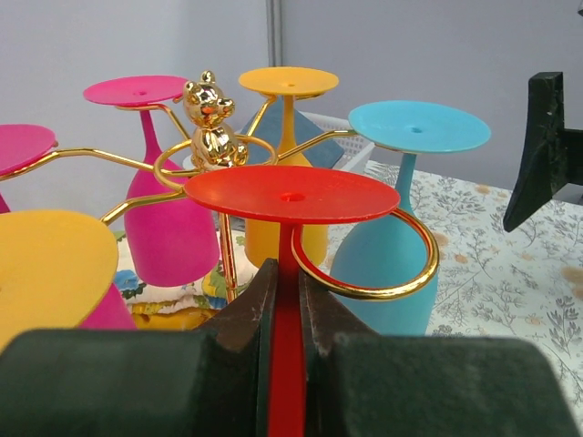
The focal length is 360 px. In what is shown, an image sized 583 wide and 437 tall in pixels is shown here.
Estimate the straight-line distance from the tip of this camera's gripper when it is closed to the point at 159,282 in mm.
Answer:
217

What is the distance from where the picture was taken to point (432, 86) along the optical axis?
2.484ft

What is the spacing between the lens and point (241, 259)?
47.9cm

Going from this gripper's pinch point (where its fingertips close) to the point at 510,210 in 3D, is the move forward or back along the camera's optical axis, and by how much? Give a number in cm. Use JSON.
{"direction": "forward", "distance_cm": 13.3}

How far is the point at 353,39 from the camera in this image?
78.4cm

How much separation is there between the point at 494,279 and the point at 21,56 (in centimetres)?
69.1

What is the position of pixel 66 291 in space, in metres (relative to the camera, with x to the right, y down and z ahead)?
(-0.062, 0.019, 0.095)

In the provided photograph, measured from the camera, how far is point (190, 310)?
431 millimetres

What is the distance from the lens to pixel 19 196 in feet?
1.510

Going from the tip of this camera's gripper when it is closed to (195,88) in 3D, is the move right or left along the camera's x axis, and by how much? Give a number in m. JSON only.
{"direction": "left", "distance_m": 0.039}

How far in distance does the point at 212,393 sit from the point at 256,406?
0.091 ft

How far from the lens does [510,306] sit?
47.7 centimetres

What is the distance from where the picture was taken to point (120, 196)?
0.600 metres

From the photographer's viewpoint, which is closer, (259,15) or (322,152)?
(322,152)

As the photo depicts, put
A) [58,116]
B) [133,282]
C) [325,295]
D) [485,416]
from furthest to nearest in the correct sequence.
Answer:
[58,116]
[133,282]
[325,295]
[485,416]

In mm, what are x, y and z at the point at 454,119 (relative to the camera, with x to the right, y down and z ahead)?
(87, -56, 190)

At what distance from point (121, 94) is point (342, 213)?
0.214 metres

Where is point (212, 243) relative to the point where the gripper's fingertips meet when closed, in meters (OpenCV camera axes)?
(-0.071, 0.000, 0.180)

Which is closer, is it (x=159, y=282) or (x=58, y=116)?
(x=159, y=282)

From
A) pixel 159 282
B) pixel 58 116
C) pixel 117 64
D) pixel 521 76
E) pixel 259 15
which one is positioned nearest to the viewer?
pixel 159 282

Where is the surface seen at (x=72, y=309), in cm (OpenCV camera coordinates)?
(-5.7, 2.2, 9.0)

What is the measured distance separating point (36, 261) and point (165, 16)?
0.607 metres

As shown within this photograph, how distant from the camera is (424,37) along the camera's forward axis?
71.8 centimetres

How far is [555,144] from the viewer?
27.8 centimetres

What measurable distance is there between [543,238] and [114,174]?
2.390ft

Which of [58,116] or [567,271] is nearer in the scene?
[58,116]

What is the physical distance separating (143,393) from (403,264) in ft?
0.678
